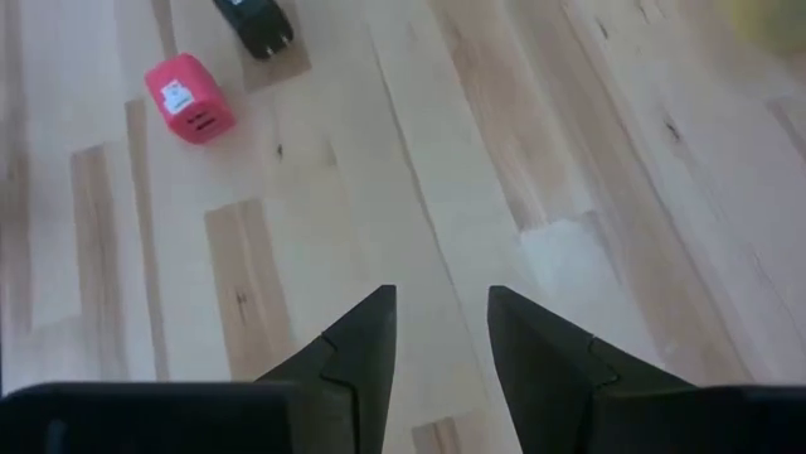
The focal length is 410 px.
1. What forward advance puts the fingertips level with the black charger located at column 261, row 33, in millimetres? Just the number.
189
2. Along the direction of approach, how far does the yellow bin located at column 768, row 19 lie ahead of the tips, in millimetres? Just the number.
168
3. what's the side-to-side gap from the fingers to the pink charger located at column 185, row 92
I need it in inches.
left 5.6
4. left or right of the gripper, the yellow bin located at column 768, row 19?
right
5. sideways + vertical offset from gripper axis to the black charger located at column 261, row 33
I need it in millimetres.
left 103, up 81
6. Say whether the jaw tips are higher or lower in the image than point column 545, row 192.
lower
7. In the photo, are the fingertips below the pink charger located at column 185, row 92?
yes
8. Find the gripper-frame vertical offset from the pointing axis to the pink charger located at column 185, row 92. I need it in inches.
up 1.8
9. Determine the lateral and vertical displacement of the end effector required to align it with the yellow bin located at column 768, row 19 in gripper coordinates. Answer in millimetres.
right 199, up 87
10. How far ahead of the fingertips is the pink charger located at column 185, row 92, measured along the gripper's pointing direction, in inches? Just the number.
6.2
